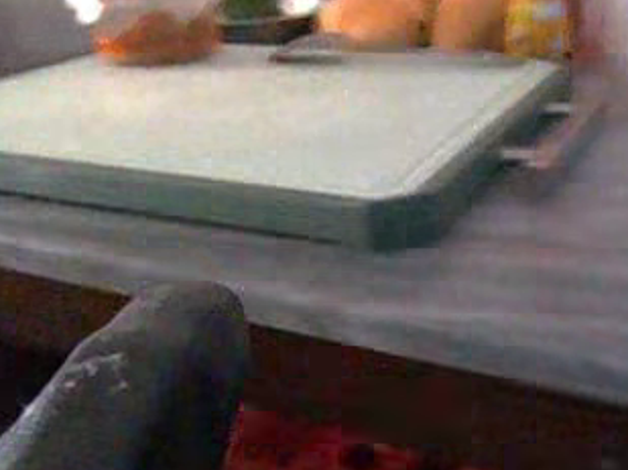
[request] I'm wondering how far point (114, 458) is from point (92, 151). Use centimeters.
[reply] 37.8 cm.
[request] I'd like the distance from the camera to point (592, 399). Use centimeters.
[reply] 26.6 cm.
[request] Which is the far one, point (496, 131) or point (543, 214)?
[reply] Point (496, 131).
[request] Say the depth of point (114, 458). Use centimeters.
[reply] 6.5 cm.
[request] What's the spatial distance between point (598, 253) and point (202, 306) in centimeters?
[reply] 25.2 cm.
